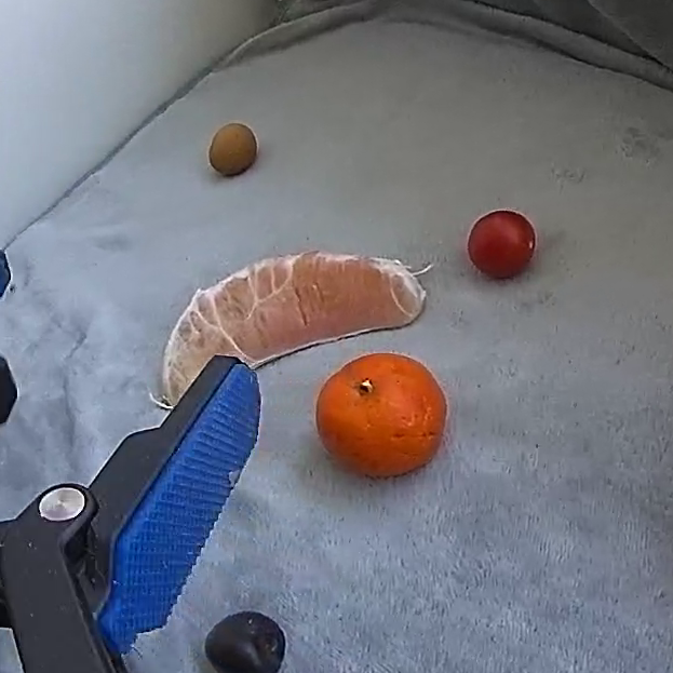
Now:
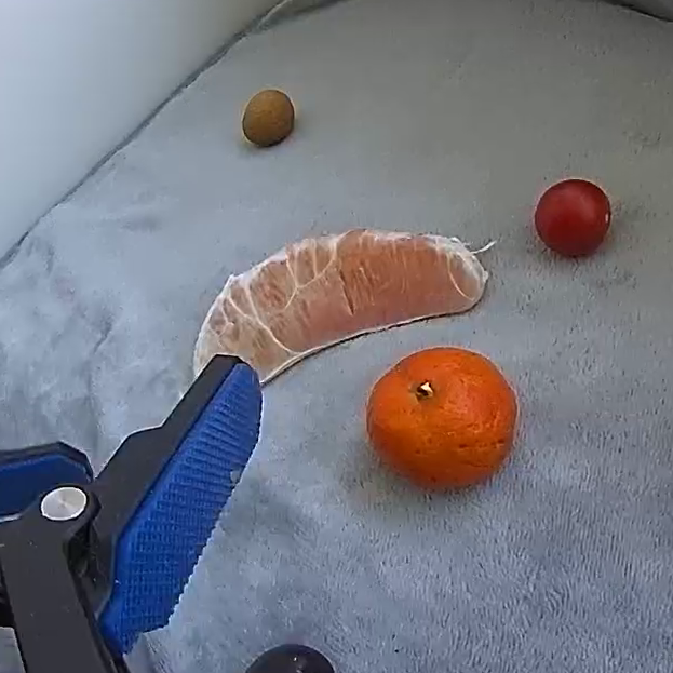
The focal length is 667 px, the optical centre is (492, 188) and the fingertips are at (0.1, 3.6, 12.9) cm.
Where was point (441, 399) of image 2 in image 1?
[379, 394]
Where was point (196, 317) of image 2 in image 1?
[165, 326]
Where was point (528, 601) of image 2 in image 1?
[455, 574]
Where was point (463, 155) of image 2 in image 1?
[407, 186]
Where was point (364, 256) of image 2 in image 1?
[316, 275]
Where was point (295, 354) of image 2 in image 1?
[255, 361]
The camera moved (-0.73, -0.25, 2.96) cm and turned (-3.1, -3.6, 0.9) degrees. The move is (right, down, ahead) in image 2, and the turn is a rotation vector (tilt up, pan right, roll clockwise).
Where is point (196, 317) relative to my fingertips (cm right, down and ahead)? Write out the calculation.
Match in image 1: (165, 326)
Lens distortion: too large to triangulate
Depth by eye ≈ 24.4 cm
Right of the camera ≈ -11.8 cm
Down from the camera ≈ 5.1 cm
Offset = (right, down, depth) - fingertips = (-11.8, 5.1, 24.4) - (0.1, 3.6, 12.9) = (-11.9, 1.5, 11.5) cm
Is that point where the fingertips would close? no
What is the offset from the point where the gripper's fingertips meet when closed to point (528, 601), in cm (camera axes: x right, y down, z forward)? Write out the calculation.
Match in image 1: (455, 574)
Lens distortion: too large to triangulate
Depth by eye ≈ 14.6 cm
Right of the camera ≈ 0.9 cm
Down from the camera ≈ 10.5 cm
Offset = (right, down, depth) - fingertips = (0.9, 10.5, 14.6) - (0.1, 3.6, 12.9) = (0.8, 6.9, 1.7) cm
Is that point where the fingertips would close? no
